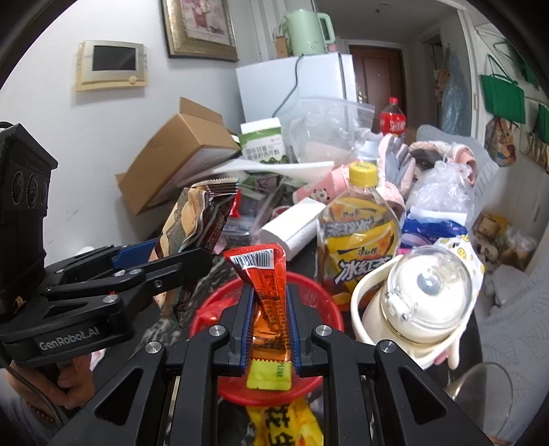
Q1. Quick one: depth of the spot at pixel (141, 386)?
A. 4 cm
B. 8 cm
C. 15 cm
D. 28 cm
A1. A

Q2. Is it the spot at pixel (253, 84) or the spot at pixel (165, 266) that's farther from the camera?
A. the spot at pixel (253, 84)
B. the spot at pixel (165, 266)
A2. A

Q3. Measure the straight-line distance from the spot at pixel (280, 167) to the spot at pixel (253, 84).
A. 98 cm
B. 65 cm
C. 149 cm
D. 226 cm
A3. B

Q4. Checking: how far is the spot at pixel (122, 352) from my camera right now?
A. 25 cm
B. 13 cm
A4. A

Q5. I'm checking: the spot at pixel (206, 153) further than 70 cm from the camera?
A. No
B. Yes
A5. A

